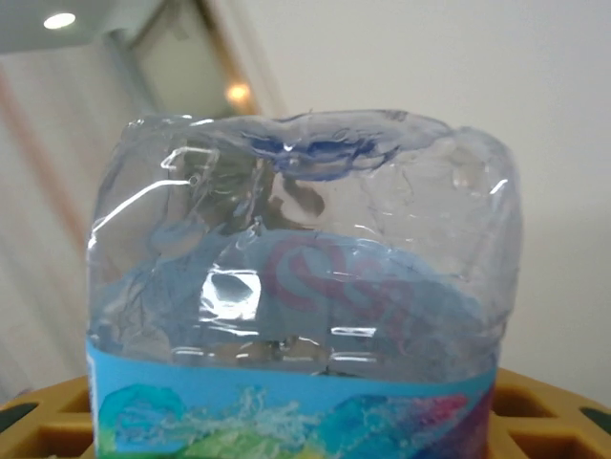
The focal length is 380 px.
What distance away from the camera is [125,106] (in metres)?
0.838

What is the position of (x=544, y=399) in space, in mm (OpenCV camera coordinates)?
(43, 31, 66)

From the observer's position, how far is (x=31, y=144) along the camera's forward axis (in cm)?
70.2

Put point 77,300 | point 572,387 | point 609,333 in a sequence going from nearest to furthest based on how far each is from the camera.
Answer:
point 609,333 < point 572,387 < point 77,300

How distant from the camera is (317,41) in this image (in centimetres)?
59.8

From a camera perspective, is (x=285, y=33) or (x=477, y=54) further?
(x=285, y=33)

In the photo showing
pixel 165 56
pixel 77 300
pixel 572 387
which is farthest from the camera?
pixel 165 56

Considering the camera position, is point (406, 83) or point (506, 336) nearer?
point (406, 83)

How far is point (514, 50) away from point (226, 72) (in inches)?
20.37

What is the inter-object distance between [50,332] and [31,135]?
0.369 meters

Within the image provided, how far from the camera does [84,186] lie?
753 millimetres

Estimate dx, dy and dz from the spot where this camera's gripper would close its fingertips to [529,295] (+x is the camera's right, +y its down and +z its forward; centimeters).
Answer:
(33.3, 6.7, 45.7)

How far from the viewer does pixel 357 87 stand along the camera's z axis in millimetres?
585

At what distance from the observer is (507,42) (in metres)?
0.437

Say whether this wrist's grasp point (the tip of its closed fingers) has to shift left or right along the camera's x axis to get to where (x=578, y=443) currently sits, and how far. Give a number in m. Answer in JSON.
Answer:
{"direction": "right", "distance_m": 0.041}

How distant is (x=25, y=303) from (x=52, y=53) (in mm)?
494

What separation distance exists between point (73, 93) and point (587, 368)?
1034mm

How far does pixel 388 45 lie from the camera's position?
529 millimetres

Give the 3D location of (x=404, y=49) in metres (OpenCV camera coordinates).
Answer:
(0.139, -0.245, 0.516)

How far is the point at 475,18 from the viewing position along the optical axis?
447mm

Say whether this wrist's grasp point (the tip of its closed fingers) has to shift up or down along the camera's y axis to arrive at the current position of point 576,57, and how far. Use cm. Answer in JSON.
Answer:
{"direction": "up", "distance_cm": 21.5}

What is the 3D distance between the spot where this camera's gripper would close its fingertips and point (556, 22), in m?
0.483

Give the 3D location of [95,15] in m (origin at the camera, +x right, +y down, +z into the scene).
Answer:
(-0.433, -0.440, 0.777)

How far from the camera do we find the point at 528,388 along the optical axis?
7.0cm

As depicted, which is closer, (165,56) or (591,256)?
(591,256)

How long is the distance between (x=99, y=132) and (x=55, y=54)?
0.552 ft

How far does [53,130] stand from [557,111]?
840 millimetres
